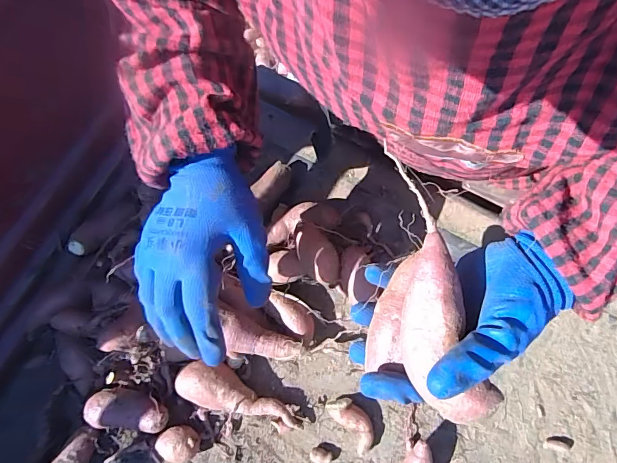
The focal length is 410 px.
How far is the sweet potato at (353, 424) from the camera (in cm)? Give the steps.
Edges: (330, 400), (368, 452)
Real size ≈ 6.6 cm
Size in the image = sqrt((368 - 330)^2 + (452 - 400)^2) = 64 px
Distance from the camera = focal length * real size / size in the image = 410 * 6.6 / 64 = 42.3 cm
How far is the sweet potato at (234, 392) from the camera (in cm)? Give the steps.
Edges: (174, 388), (293, 413)
Real size ≈ 12.8 cm
Size in the image = sqrt((293 - 174)^2 + (413 - 388)^2) = 122 px
Distance from the camera = focal length * real size / size in the image = 410 * 12.8 / 122 = 43.0 cm
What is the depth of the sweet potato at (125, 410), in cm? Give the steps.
Edges: (84, 406), (168, 413)
Real size ≈ 8.9 cm
Size in the image = sqrt((168 - 84)^2 + (413 - 406)^2) = 84 px
Distance from the camera = focal length * real size / size in the image = 410 * 8.9 / 84 = 43.4 cm
